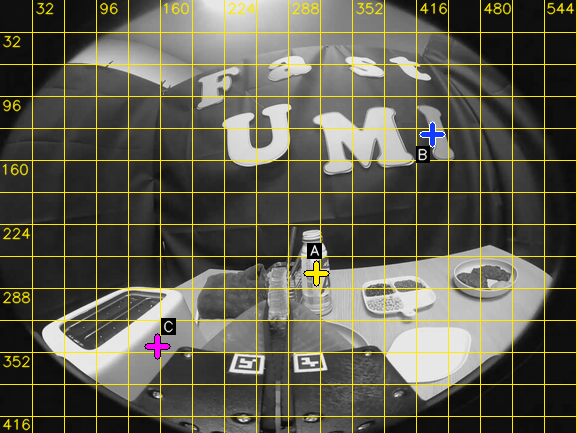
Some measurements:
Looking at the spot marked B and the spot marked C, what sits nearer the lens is the spot marked C.
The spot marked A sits 35.6 centimetres from the camera.
